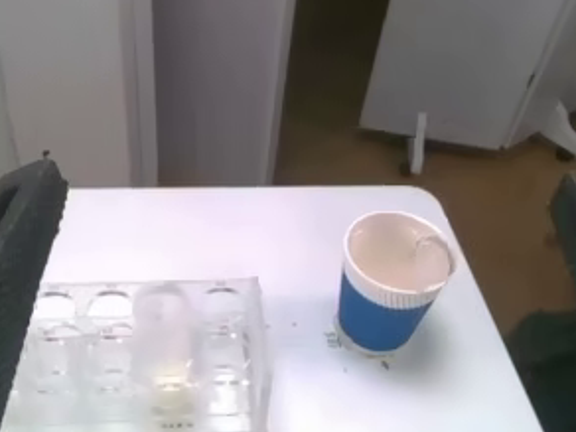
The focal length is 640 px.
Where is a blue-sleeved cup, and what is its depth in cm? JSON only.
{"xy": [401, 259], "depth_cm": 45.1}
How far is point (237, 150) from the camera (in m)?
1.414
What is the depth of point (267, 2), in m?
1.154
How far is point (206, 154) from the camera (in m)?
1.454
